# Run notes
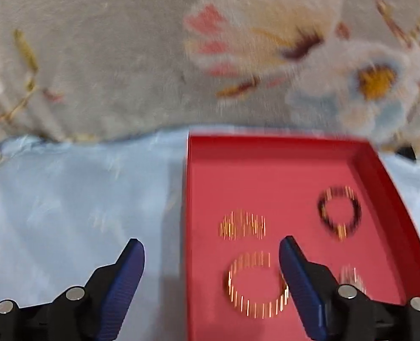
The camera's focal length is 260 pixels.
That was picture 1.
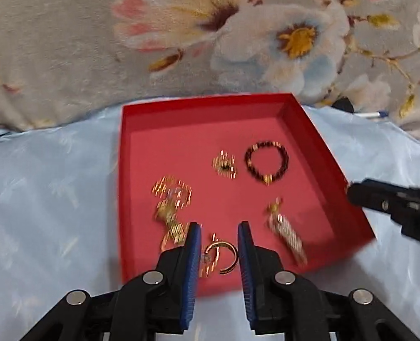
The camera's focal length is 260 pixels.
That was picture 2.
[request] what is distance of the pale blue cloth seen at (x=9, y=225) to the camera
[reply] 238 mm.
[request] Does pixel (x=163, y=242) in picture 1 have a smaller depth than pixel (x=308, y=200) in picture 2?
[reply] Yes.
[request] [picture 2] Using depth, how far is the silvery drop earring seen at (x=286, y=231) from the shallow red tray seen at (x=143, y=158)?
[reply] 197 mm.
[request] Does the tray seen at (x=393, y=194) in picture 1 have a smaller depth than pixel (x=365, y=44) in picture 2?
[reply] Yes.
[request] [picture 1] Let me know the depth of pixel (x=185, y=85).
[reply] 325 mm.
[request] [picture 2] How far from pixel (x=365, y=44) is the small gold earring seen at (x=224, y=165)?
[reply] 323 mm.
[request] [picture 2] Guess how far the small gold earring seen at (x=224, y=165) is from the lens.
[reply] 326 mm.
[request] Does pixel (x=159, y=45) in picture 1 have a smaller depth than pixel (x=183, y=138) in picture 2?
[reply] Yes.
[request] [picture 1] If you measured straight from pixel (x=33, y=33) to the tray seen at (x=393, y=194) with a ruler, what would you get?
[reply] 490 mm.
